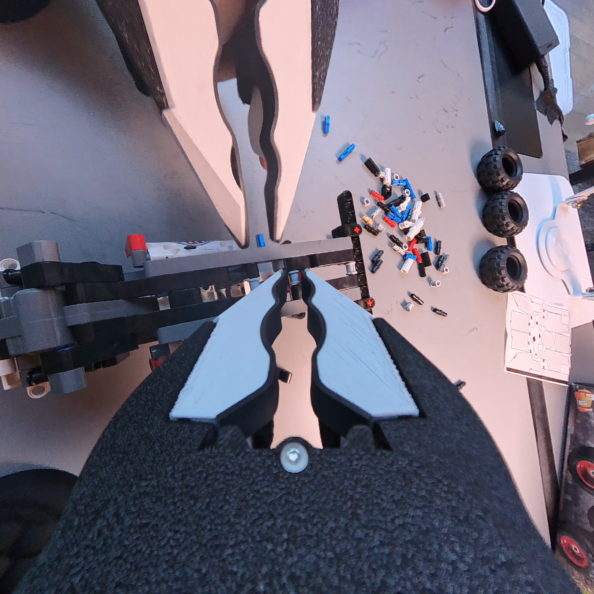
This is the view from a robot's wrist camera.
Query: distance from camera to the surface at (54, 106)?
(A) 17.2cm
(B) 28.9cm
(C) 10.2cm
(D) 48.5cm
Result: (A) 17.2cm
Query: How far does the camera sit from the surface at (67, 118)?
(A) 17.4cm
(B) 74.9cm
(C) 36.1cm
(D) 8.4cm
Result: (A) 17.4cm
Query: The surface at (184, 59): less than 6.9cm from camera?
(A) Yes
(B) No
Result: (B) No
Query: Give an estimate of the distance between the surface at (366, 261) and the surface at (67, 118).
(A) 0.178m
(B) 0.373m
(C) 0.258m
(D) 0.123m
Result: (C) 0.258m
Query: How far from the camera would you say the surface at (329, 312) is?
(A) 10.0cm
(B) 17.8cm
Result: (A) 10.0cm
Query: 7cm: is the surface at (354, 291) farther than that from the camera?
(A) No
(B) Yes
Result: (B) Yes
